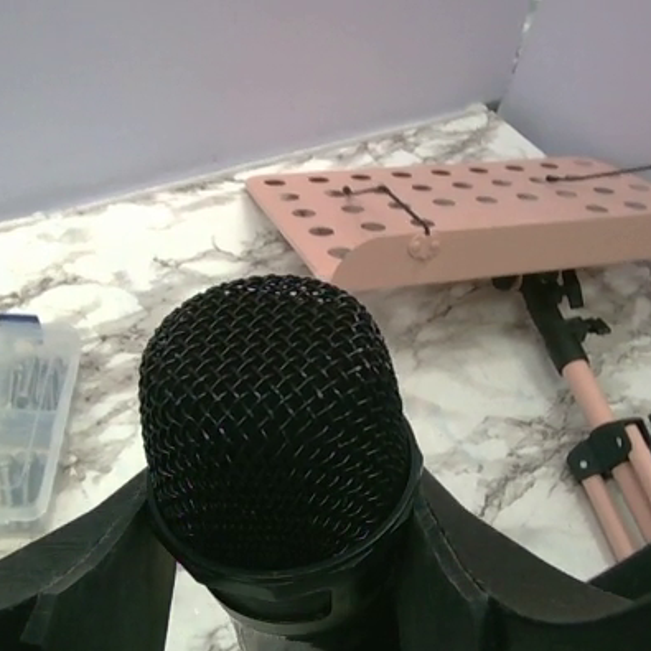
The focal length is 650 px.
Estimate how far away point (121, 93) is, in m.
0.53
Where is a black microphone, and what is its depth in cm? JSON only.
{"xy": [282, 455], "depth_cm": 10.2}
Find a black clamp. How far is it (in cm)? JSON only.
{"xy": [605, 447], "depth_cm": 42.1}
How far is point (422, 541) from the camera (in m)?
0.10
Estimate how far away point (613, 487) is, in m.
0.43
